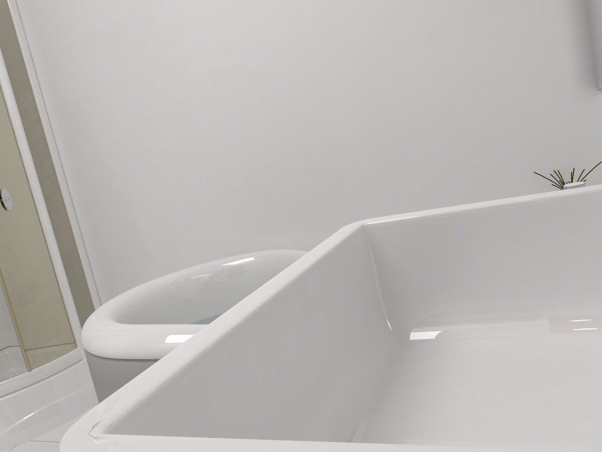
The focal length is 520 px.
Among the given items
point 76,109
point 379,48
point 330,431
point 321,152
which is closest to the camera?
point 330,431

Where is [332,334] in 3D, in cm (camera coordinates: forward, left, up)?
(66, -4, -14)

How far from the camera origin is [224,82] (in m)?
2.34

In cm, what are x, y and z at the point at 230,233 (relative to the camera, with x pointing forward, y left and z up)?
(250, 34, -4)

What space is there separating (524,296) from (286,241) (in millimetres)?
1668

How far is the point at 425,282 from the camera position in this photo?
2.72ft

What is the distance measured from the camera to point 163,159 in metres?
2.55

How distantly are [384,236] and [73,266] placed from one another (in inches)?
92.5

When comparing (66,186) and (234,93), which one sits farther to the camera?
(66,186)

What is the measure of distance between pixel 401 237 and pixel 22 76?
2.51 m

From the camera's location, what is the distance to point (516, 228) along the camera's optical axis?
2.50ft

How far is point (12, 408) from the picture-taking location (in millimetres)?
2421

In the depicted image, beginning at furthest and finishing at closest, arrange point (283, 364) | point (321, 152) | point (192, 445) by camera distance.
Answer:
point (321, 152)
point (283, 364)
point (192, 445)

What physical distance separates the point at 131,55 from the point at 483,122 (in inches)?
64.7

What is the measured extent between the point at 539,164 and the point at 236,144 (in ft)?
4.16

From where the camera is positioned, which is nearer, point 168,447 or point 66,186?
point 168,447

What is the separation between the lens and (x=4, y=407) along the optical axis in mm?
2404

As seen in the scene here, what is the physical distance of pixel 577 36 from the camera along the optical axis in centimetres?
179

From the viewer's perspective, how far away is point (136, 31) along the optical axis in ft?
8.05

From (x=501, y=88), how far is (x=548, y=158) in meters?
0.31

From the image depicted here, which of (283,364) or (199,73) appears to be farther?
(199,73)

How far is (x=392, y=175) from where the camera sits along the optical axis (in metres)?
2.14

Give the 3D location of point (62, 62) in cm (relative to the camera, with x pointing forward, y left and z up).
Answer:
(266, 122, 83)
